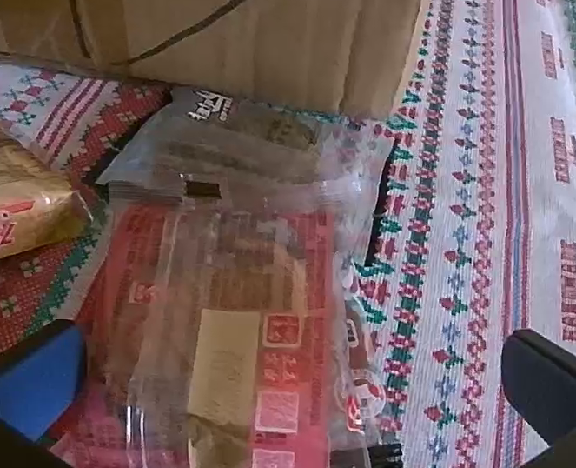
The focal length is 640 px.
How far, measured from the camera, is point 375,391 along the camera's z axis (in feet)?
0.56

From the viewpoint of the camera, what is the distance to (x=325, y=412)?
0.457ft

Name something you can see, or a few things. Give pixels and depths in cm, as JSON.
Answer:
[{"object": "dark packet", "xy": [232, 132], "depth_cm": 20.5}, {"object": "open cardboard box", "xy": [145, 2], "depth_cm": 20.2}]

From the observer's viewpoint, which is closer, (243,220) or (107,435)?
(107,435)

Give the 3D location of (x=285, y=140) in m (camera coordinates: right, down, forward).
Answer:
(-0.001, -0.030, 0.207)

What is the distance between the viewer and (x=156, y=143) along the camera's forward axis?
0.20 metres

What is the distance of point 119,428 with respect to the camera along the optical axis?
5.47 inches

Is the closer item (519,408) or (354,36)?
(519,408)

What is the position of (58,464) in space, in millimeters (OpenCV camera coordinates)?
(-26, 27, 68)

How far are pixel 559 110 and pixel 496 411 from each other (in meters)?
0.15

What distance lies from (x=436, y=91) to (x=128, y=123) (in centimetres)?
12.5

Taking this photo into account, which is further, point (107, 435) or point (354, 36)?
point (354, 36)

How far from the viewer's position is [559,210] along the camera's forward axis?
222mm

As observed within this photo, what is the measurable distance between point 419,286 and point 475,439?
52 millimetres

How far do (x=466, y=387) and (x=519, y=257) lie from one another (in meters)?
0.05

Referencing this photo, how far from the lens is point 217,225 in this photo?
0.17 m

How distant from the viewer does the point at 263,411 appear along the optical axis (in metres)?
0.14

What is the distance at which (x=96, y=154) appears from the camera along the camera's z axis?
216 mm
